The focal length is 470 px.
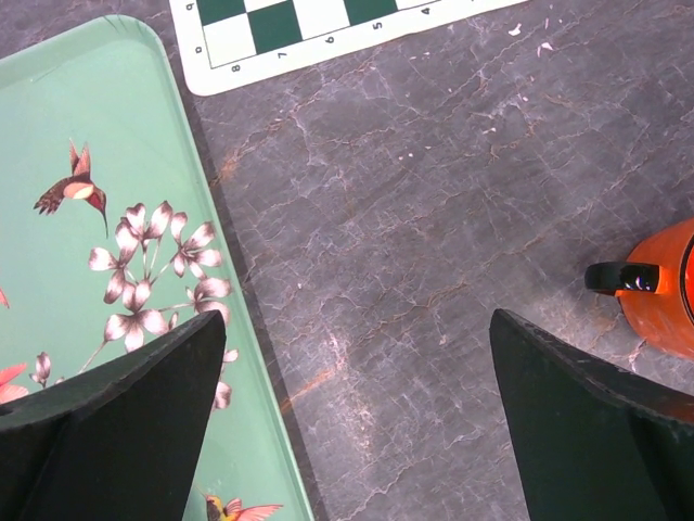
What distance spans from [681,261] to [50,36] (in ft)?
1.55

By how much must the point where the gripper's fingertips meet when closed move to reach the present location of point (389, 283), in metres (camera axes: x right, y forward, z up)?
(0.027, 0.177, 0.003)

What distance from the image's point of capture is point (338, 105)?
0.34 metres

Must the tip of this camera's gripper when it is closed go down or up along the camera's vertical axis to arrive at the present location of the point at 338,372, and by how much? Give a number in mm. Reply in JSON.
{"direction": "down", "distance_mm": 58}

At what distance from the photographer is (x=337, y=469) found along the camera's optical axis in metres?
0.32

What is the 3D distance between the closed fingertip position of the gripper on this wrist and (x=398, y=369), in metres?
0.18

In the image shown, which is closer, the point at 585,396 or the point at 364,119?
the point at 585,396

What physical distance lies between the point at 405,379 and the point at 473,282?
80 millimetres

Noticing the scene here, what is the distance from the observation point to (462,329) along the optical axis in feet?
1.03

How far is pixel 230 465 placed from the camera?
323mm

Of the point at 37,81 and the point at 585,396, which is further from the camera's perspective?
the point at 37,81

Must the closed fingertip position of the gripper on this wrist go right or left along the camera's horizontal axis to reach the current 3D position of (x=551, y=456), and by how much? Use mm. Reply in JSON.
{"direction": "right", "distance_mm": 41}

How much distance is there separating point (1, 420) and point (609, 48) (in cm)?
38.6

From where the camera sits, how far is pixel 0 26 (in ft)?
1.29

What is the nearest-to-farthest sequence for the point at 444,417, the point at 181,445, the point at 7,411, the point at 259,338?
1. the point at 7,411
2. the point at 181,445
3. the point at 444,417
4. the point at 259,338

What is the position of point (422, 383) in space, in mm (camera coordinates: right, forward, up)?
(51, 315, -83)

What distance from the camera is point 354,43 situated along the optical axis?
34.8 cm

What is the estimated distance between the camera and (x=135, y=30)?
0.36 metres

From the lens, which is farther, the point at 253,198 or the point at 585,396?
the point at 253,198

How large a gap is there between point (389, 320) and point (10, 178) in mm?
315

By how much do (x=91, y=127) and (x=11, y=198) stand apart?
0.274ft

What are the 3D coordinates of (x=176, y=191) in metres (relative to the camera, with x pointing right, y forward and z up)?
(-0.126, 0.351, 0.051)

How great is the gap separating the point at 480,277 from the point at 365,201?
0.315 feet

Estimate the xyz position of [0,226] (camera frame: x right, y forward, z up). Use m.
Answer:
(-0.268, 0.370, 0.026)

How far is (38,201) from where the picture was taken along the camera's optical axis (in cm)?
36.7

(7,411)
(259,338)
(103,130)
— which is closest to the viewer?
(7,411)

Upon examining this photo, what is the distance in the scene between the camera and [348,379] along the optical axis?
1.058ft
